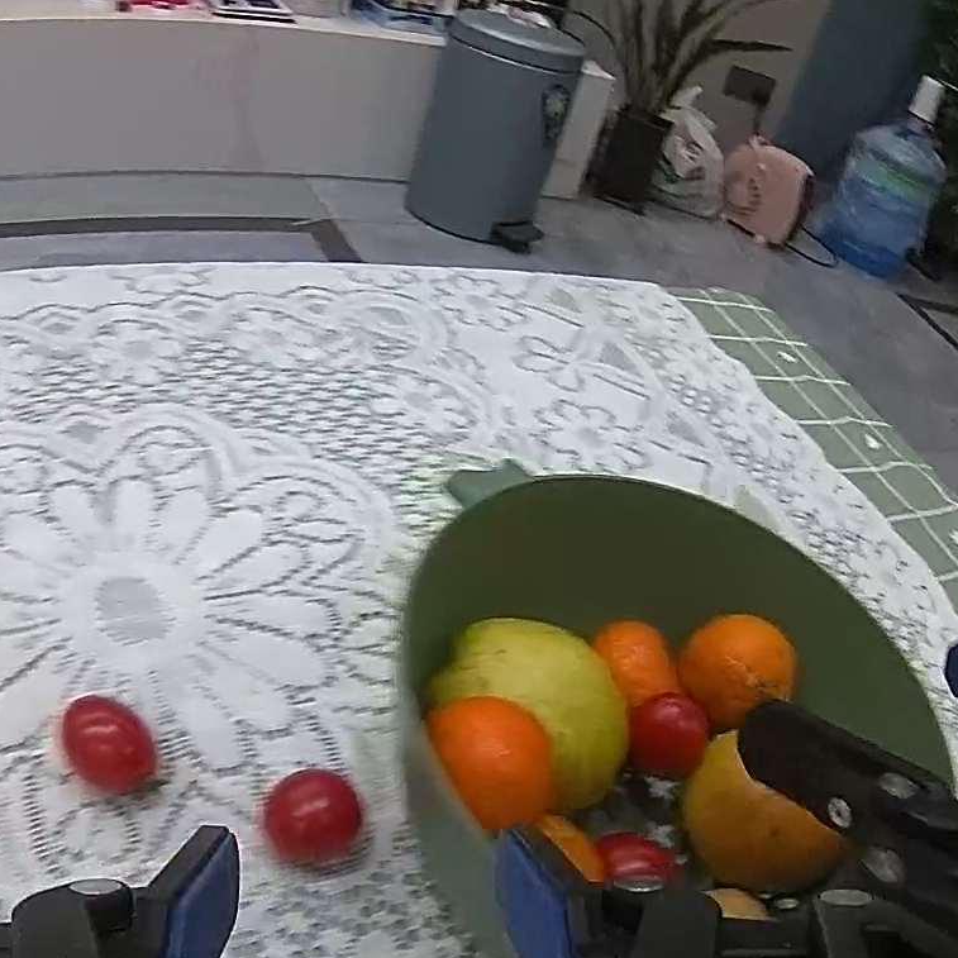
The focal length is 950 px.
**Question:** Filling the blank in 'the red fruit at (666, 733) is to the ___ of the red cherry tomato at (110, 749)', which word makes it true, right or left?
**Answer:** right

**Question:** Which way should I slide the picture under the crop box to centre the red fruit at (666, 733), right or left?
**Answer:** left

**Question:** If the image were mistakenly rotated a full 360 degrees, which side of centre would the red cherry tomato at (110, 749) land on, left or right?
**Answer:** left

